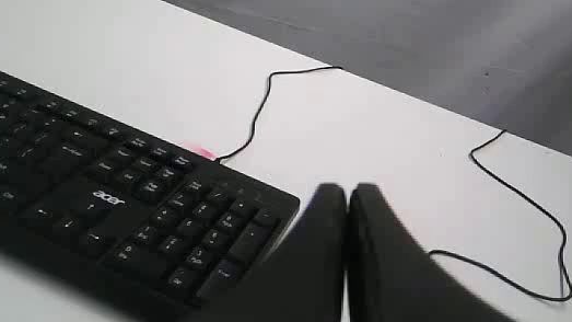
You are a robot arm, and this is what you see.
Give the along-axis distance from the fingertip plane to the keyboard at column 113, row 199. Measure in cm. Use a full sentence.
The fingertips would come level with the keyboard at column 113, row 199 after a forward move of 22.2 centimeters.
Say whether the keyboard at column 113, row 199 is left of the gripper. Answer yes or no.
Yes
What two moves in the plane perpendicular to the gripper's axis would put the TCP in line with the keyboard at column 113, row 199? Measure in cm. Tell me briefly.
You'd move 15.3 centimeters left and 11.8 centimeters down.
